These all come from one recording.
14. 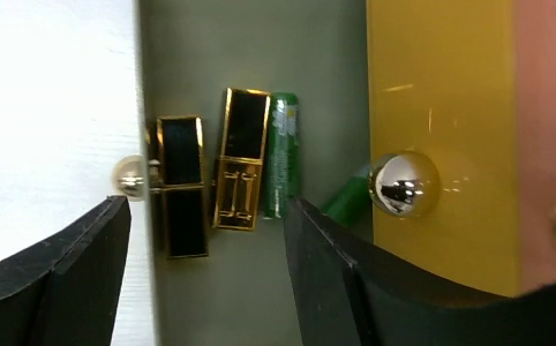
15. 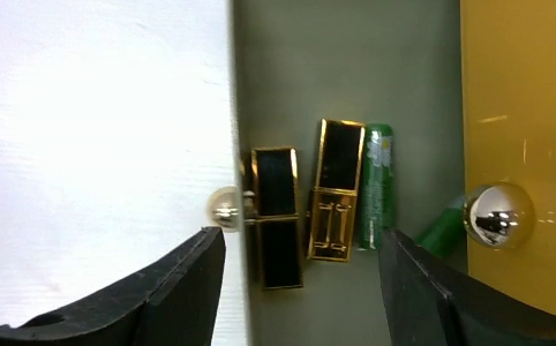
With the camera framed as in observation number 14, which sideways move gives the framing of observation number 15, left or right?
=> Left.
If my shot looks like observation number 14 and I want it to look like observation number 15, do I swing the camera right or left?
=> Left.
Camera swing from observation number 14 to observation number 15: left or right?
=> Left.
